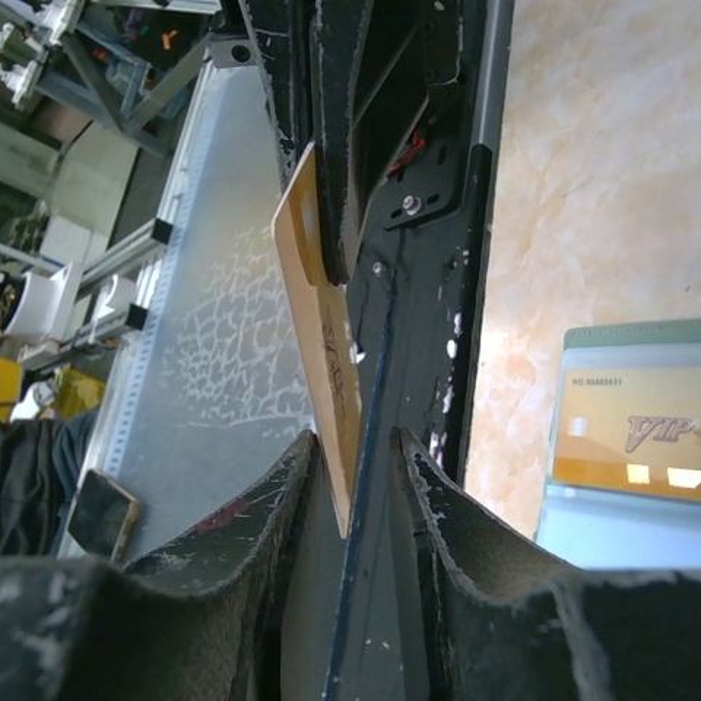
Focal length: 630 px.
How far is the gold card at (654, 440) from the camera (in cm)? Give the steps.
Actual span ≈ 5.3 cm
Edges: (652, 493), (659, 368)
Span in pixels = √((659 − 652)² + (493 − 368)²) = 125 px
Distance from the camera = focal length × actual span / span in pixels = 630 × 5.3 / 125 = 26.7 cm
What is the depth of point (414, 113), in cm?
18.6
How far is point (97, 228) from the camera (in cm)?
443.3
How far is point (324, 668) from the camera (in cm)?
36.8
